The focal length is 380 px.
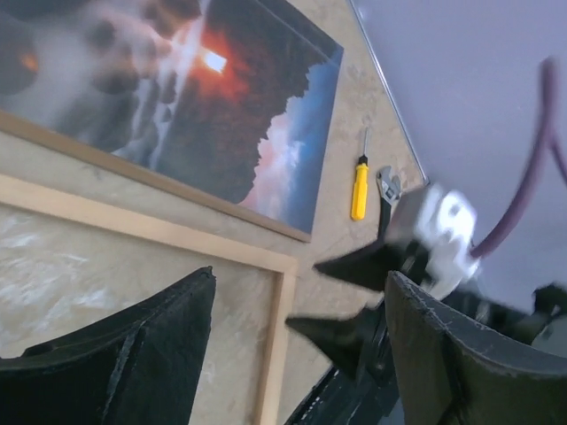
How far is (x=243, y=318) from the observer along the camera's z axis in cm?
42.0

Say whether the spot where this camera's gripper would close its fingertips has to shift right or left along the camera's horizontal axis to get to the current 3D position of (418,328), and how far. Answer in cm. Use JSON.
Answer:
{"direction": "right", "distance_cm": 2.8}

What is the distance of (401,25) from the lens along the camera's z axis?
0.641 m

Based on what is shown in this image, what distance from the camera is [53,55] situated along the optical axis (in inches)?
13.42

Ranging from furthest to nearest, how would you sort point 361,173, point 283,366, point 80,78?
point 361,173 > point 283,366 > point 80,78

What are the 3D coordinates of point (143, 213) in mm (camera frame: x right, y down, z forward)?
(-131, 1, 373)

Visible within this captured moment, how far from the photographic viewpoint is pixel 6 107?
1.039 ft

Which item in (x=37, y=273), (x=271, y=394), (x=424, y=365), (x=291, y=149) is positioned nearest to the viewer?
(x=424, y=365)

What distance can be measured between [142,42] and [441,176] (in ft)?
1.894

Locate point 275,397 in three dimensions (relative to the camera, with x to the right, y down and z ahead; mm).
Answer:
(-8, 201, 414)

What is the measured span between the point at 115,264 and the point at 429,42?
0.585 meters

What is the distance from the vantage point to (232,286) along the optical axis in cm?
41.8

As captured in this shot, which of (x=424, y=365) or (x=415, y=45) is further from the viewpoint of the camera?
(x=415, y=45)

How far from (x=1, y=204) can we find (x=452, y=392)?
1.136 feet

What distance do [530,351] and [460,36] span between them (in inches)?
25.39

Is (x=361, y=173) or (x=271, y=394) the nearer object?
(x=271, y=394)

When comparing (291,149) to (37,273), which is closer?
(37,273)

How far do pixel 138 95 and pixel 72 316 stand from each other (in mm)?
208

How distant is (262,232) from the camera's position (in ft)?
1.481

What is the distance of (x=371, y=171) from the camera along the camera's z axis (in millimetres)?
591

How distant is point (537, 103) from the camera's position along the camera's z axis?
0.555m

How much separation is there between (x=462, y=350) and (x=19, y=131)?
1.177 feet

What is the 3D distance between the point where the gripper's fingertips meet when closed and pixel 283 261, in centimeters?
29.2

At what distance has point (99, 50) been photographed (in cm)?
36.4

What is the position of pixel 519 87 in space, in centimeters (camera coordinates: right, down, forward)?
(37.0, -19.7, 56.2)

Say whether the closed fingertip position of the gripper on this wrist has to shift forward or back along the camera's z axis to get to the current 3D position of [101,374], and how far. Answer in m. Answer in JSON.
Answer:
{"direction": "back", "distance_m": 0.076}

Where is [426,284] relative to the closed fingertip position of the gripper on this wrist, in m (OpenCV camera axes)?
(0.078, 0.017, 0.069)
